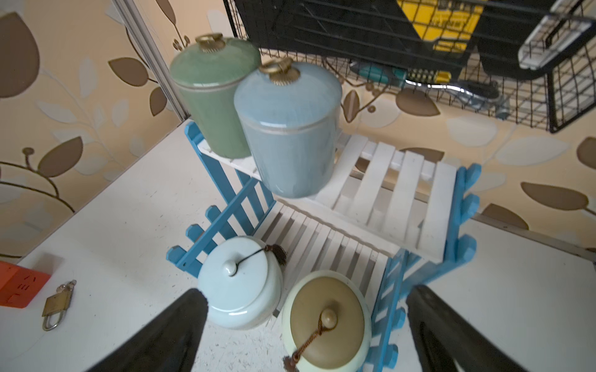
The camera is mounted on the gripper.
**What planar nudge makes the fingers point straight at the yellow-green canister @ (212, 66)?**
left 8 cm and up 9 cm

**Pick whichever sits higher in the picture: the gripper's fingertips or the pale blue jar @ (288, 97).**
the pale blue jar @ (288, 97)

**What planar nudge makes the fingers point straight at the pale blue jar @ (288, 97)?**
left 1 cm and up 7 cm

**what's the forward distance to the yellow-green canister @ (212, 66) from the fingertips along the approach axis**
13 cm

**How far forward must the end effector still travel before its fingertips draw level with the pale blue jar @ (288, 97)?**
9 cm

